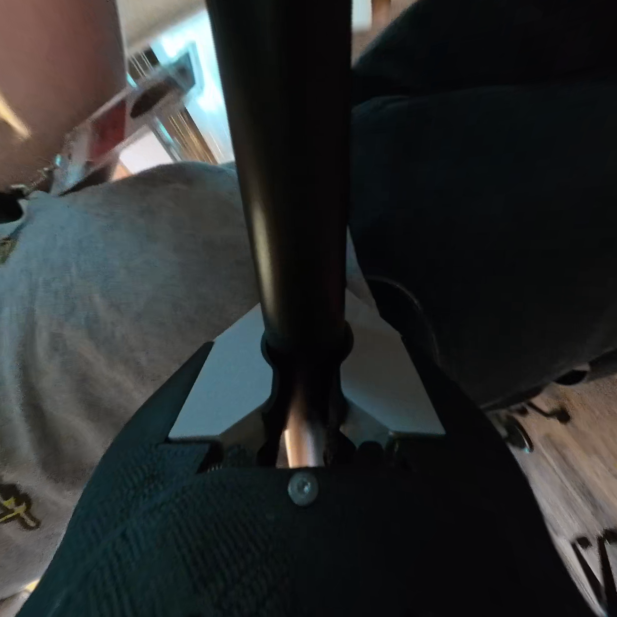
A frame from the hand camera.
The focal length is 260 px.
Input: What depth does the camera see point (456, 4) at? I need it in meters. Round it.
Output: 0.18 m.
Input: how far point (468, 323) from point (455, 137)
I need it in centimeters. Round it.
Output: 12 cm.
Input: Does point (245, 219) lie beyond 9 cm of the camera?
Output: No.
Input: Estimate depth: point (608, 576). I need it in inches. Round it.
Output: 49 in.
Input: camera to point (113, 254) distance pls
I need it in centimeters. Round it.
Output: 17 cm.
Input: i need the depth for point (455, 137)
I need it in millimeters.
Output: 169 mm.
